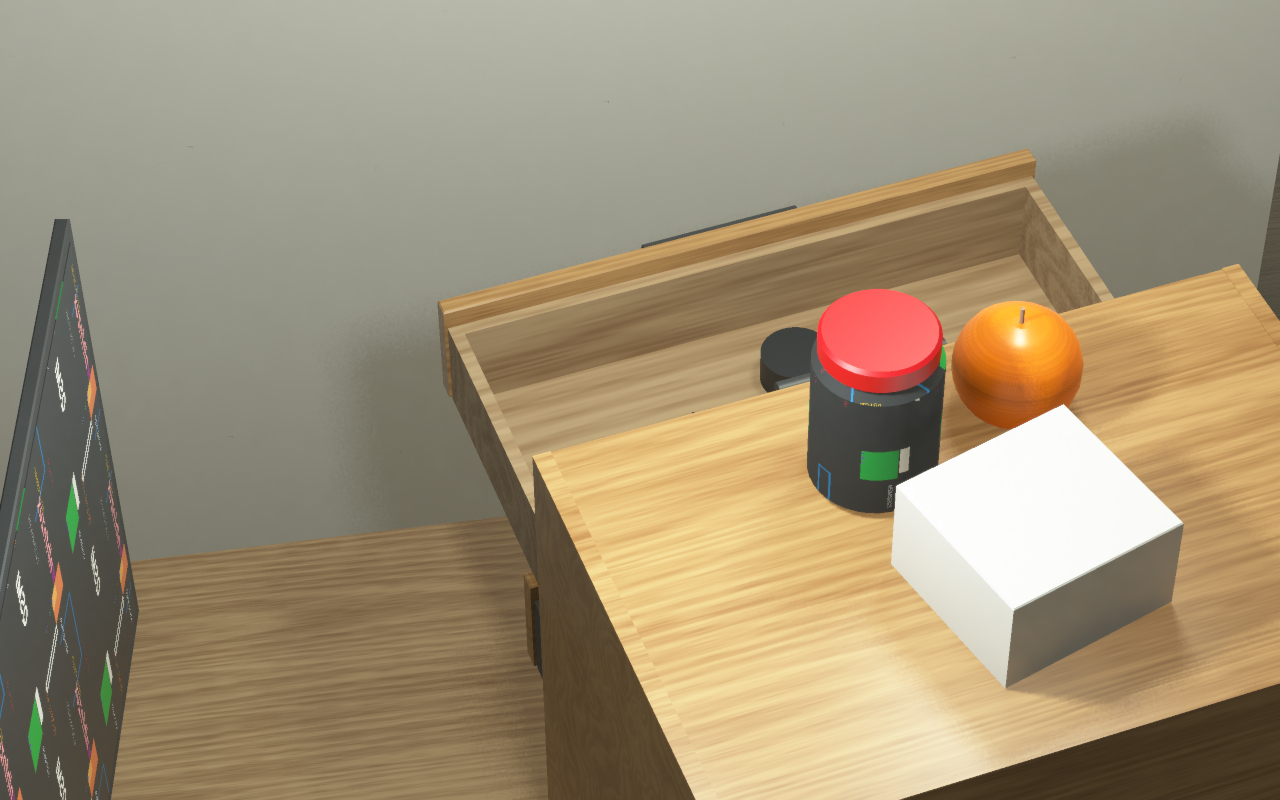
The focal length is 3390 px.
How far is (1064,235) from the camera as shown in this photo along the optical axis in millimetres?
2061

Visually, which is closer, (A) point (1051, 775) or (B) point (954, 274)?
(A) point (1051, 775)

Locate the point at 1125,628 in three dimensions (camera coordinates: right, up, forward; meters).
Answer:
(0.244, -0.115, 1.699)

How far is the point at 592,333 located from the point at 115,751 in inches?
14.93

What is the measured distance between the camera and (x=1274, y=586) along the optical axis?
171.7 centimetres

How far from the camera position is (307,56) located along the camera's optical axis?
2.314 meters

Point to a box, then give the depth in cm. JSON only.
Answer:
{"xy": [1035, 544], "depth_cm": 165.8}

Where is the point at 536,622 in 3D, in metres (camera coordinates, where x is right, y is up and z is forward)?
(-0.061, -0.130, 1.982)

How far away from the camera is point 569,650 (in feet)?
5.982

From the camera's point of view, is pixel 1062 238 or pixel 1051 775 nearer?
pixel 1051 775

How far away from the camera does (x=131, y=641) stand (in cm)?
198.7

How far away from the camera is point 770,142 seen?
2436 mm

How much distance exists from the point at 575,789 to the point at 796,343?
0.318m

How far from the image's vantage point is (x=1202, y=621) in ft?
5.582

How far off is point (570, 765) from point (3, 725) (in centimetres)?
39.7

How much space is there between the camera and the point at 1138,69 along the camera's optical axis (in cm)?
244.1

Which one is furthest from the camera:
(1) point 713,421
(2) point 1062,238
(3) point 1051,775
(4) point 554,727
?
(2) point 1062,238

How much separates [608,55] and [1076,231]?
416 millimetres
